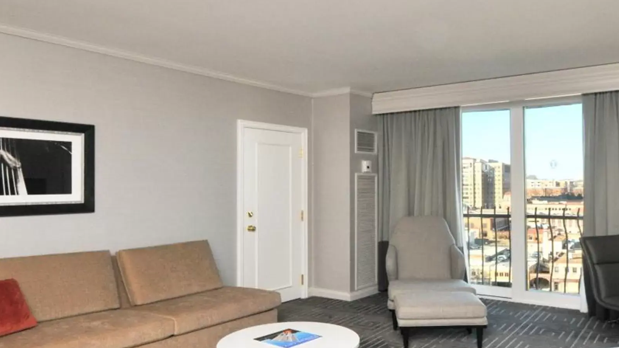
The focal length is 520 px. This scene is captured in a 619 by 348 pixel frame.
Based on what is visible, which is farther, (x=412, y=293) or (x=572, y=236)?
(x=572, y=236)

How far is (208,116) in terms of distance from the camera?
5.13 meters

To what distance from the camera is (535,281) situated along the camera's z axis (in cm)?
540

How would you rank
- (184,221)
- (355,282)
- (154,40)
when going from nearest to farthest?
(154,40) → (184,221) → (355,282)

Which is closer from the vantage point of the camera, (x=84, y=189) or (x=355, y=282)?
(x=84, y=189)

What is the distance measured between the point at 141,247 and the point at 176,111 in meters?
1.25

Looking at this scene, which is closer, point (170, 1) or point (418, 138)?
point (170, 1)

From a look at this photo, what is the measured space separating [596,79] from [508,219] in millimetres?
1757

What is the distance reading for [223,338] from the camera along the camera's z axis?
3.54 m

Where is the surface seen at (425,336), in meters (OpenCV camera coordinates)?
(1.03, 1.42, 4.46)

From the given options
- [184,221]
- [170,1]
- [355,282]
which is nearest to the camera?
[170,1]

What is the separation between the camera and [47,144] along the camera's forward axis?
405cm

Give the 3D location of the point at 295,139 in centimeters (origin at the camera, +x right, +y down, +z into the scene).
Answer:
(-13, -40, 606)

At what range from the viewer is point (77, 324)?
11.5ft

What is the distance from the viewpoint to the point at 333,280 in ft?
19.8

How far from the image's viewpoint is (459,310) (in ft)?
13.2

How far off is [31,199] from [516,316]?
4326 mm

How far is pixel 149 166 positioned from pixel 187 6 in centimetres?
177

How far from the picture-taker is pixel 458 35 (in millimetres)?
3796

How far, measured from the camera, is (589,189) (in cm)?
484

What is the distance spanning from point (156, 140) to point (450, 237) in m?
2.94

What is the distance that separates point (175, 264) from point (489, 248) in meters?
3.42

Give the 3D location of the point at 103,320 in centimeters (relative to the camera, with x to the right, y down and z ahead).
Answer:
(-134, 97, 362)
